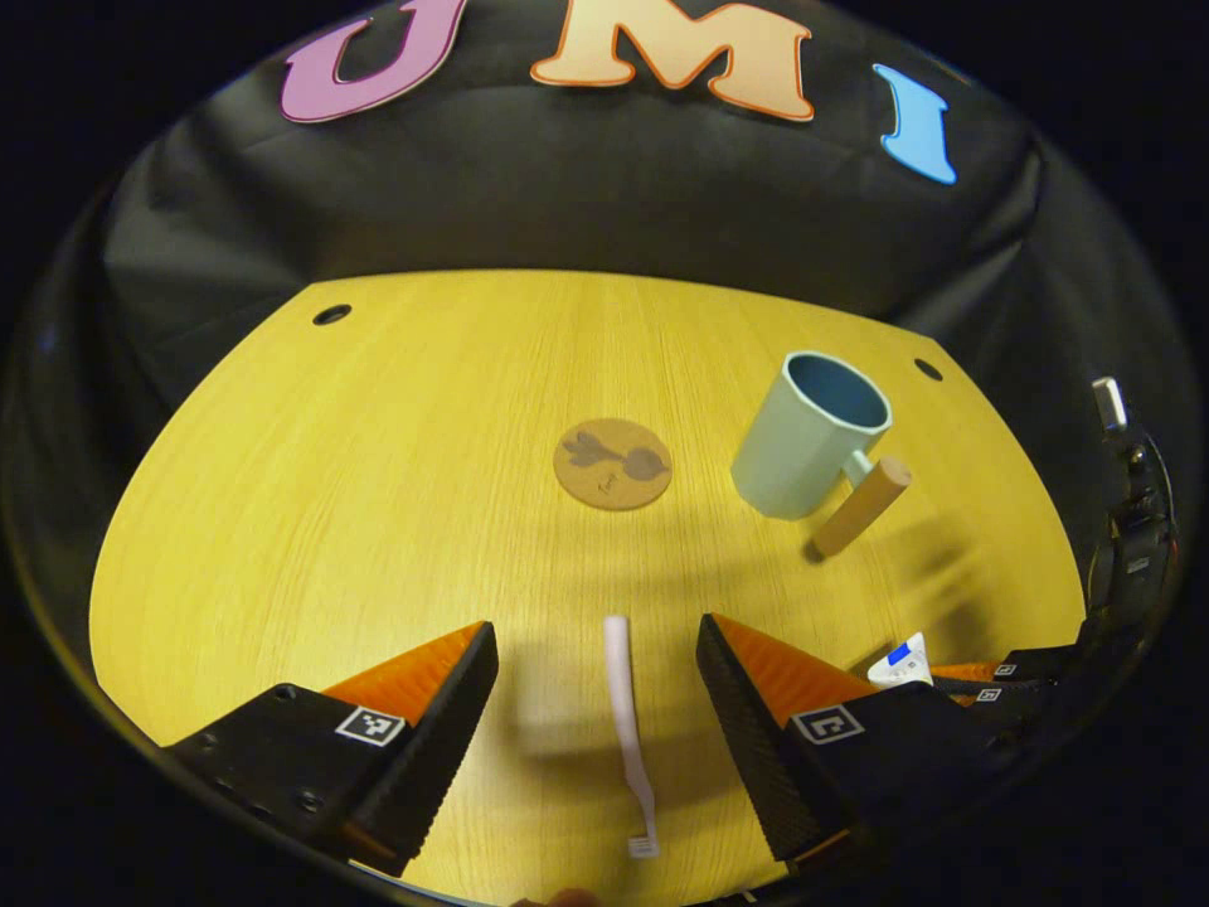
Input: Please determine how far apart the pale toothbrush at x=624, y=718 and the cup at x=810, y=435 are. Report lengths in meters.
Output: 0.196
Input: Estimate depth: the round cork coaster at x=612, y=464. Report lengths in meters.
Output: 0.273
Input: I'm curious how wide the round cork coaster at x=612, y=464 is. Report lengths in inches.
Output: 3.2
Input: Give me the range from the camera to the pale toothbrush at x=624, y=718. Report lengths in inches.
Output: 6.3
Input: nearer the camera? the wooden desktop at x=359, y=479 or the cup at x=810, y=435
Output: cup
